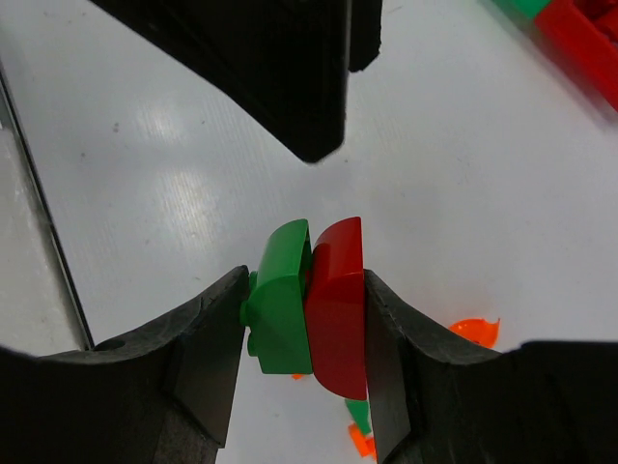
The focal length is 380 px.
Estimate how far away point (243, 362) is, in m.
0.351
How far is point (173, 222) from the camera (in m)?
0.358
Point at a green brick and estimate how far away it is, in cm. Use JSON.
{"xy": [280, 301], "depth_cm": 12.0}
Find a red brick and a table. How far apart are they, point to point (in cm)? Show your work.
Red brick: pixel (337, 304), depth ~ 11.8 cm
Table: pixel (145, 193), depth ~ 35.9 cm
Offset across the image ~ 17.9 cm
Depth offset = 35.9 - 11.8 = 24.1 cm
Distance = sqrt(offset across the image**2 + depth offset**2) = sqrt(17.9**2 + 24.1**2) = 30.0 cm
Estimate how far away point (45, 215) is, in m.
0.356
